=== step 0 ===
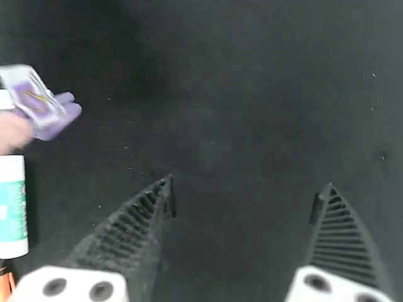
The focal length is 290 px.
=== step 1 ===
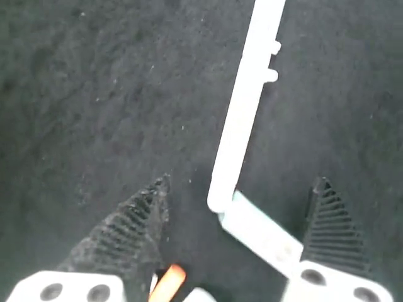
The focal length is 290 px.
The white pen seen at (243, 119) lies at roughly 13.9 centimetres from the camera.
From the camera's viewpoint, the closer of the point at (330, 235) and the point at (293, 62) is the point at (330, 235).
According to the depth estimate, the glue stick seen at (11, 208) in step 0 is 22.6 centimetres from the camera.
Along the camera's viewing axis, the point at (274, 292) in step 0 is 28.4 centimetres out.
